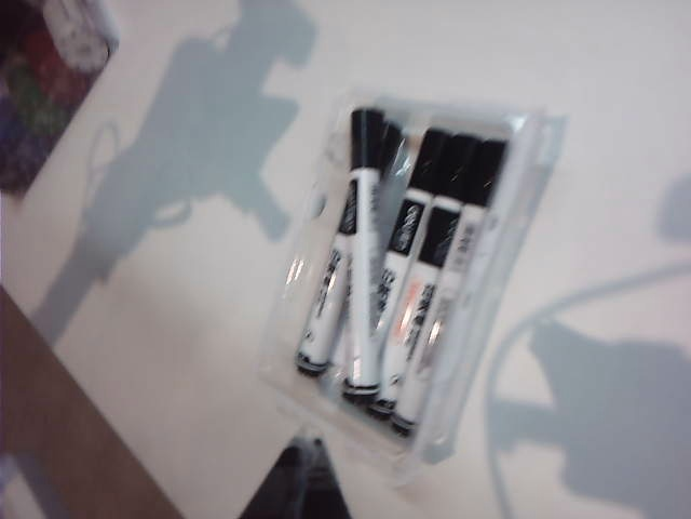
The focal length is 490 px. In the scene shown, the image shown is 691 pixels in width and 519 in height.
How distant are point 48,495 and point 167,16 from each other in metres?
0.422

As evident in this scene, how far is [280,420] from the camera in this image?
0.956ft

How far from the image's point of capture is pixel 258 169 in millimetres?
323

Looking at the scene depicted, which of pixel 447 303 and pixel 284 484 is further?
pixel 447 303

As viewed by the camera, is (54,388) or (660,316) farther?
(54,388)

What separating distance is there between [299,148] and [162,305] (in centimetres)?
16.1

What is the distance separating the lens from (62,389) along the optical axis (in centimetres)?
43.2

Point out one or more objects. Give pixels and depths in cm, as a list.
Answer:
- box (531, 142): 20.5 cm

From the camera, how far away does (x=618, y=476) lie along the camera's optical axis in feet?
0.636

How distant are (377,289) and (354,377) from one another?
4.3 centimetres

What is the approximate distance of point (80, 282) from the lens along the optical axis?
43.2 cm

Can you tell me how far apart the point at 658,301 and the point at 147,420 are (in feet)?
1.094

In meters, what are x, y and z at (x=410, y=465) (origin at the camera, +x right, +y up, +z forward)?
(0.026, -0.093, 0.221)

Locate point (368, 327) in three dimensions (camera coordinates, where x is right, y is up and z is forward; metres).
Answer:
(0.008, -0.032, 0.230)

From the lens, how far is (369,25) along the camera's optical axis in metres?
0.284

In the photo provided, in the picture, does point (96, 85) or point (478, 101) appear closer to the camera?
point (478, 101)

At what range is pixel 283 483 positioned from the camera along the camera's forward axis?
0.083 meters

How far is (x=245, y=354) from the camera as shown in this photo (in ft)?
1.025
